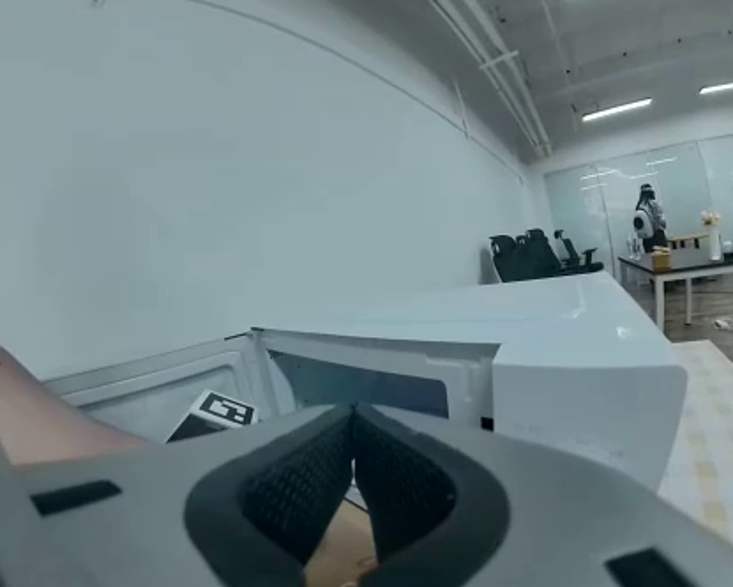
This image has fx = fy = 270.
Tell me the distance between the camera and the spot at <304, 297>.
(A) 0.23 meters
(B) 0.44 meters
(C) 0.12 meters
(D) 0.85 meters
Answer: (D) 0.85 meters
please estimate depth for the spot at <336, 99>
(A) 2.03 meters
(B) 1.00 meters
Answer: (B) 1.00 meters
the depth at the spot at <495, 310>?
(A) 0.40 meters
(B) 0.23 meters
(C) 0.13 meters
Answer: (B) 0.23 meters
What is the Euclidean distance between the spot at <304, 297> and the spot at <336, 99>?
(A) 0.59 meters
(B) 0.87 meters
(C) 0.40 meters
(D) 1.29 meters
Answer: (B) 0.87 meters
